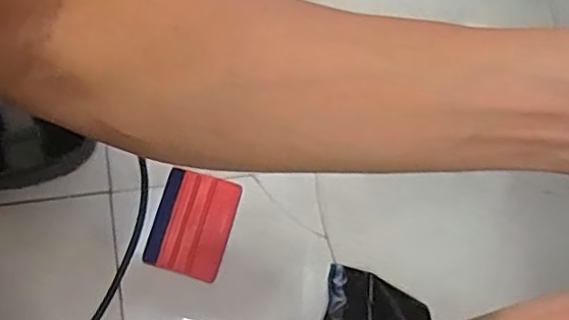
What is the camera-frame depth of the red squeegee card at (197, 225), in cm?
59.2
